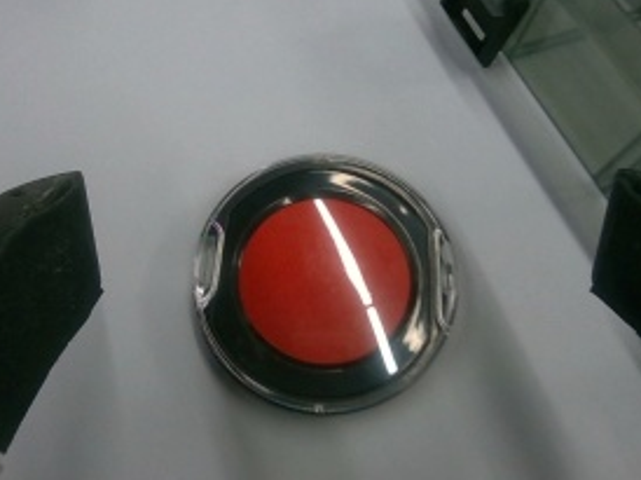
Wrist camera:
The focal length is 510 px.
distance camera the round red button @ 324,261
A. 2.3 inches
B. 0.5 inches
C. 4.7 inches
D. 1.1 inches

C.

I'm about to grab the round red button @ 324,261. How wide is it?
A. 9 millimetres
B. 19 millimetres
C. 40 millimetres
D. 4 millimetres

C.

